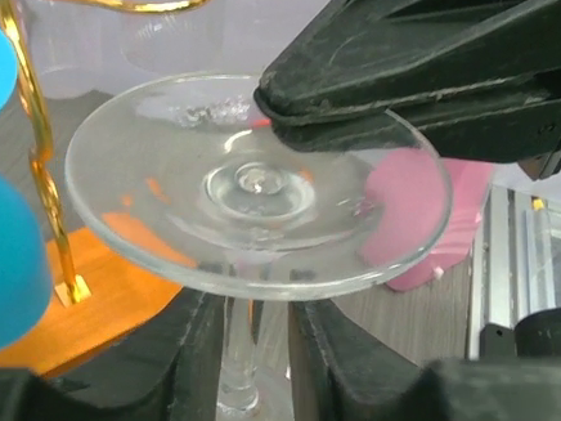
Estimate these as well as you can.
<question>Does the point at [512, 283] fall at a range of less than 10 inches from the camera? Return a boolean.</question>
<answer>false</answer>
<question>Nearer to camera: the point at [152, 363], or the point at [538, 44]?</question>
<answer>the point at [152, 363]</answer>
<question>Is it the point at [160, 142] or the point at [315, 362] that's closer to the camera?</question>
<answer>the point at [315, 362]</answer>
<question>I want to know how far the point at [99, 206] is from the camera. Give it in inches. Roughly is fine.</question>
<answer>4 inches</answer>
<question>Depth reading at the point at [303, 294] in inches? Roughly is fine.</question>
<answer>3 inches</answer>
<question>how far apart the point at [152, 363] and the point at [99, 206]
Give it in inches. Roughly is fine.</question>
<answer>1 inch</answer>
